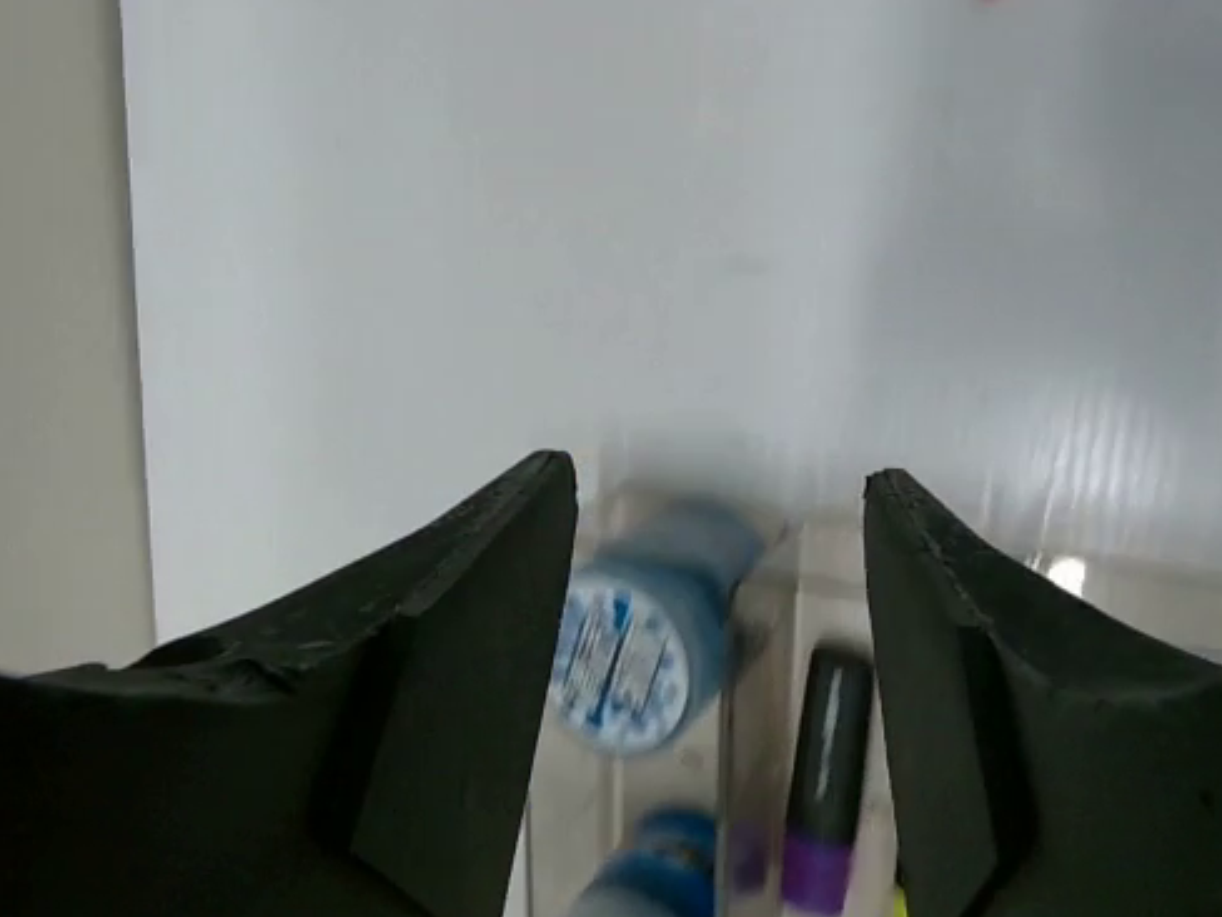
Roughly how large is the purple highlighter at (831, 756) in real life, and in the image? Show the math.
Actual span ≈ 10.7 cm
Endpoints: (807, 916), (848, 644)
Span in the image = sqrt((848 - 807)^2 + (916 - 644)^2) = 275 px
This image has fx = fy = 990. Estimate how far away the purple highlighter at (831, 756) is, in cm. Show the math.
Distance = focal length * actual span / span in the image = 990 * 10.7 / 275 = 38.5 cm
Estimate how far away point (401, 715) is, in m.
0.08
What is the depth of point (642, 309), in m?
0.37
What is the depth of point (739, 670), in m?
0.34
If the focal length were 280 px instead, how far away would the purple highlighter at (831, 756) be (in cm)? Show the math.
Distance = focal length * actual span / span in the image = 280 * 10.7 / 275 = 10.9 cm
